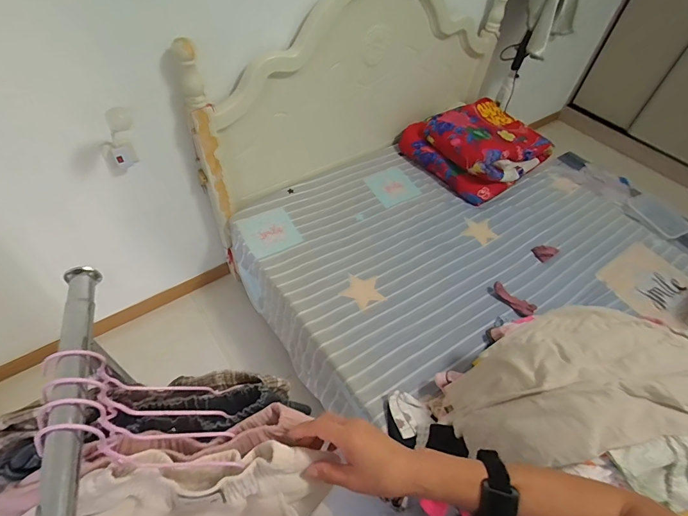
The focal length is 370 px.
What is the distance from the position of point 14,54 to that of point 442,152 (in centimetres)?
149.8

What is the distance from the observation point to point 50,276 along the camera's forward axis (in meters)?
1.266

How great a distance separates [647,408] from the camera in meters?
0.682

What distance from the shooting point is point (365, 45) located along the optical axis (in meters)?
1.397

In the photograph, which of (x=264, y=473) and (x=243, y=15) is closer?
(x=264, y=473)

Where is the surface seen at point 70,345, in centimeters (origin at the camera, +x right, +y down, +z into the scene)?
(-28.1, 9.0, 38.0)

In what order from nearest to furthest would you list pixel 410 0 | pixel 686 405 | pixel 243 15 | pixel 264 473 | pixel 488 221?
pixel 264 473 < pixel 686 405 < pixel 243 15 < pixel 410 0 < pixel 488 221

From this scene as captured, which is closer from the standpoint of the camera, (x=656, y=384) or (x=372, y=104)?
(x=656, y=384)

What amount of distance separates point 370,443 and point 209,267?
1.522m

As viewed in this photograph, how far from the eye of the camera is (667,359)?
2.466ft

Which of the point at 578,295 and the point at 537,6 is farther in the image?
the point at 537,6

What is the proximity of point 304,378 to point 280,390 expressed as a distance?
2.730ft

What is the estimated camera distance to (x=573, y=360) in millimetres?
755

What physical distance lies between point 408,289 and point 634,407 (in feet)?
2.660

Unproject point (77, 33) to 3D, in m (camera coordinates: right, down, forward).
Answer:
(-0.802, -0.674, 1.113)

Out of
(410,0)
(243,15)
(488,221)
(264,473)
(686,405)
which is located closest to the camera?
(264,473)

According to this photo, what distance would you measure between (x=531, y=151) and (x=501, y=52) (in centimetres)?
56.6

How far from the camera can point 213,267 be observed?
177.0 centimetres

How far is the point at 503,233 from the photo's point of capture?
153.8 cm

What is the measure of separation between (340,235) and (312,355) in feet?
1.800

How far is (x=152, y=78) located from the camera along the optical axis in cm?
126.0

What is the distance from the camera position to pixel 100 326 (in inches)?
59.96

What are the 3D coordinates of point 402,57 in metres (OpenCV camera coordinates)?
(0.251, -0.860, 1.588)
